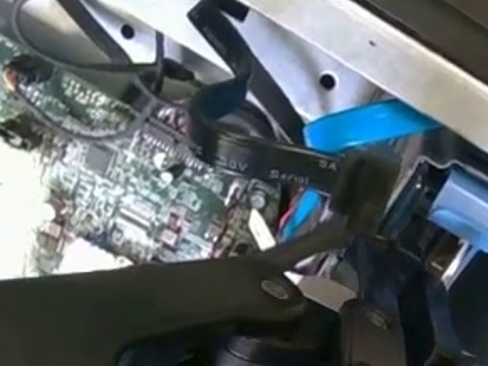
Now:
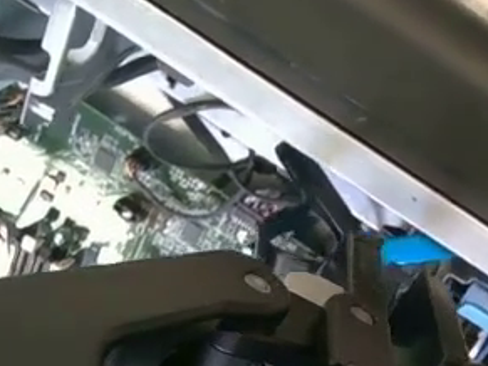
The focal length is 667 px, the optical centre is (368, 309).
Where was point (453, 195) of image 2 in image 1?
[432, 39]
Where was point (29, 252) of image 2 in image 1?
out of view
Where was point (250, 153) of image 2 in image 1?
[159, 52]
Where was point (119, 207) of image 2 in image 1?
[5, 132]
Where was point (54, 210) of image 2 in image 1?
out of view
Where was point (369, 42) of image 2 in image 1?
out of view
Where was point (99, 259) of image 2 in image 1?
out of view
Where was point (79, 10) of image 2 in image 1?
out of view
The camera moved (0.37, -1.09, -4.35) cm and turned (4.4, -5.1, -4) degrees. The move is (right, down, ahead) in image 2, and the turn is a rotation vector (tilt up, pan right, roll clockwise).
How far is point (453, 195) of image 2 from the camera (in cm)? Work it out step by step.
Match in image 1: (432, 39)
Lens distortion: small
Corrected for the turn = (432, 39) rotated by (-4.4, 5.1, 4) degrees = (507, 101)
Shift in y = 101 - 195 = -94 px
Pixels from centre = 101 - 309 = -208 px
Depth = (focal length · move down - pixels from centre · move ahead) / shift = (667 · (-1.09) - (-208) · (-4.35)) / (-94) = (-727.03 - 904.8) / (-94) = -1631.83 / (-94) = 17.4 cm
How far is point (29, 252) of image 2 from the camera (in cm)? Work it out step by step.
Match in image 1: out of view, so can't triangulate
Depth ≈ 37.7 cm
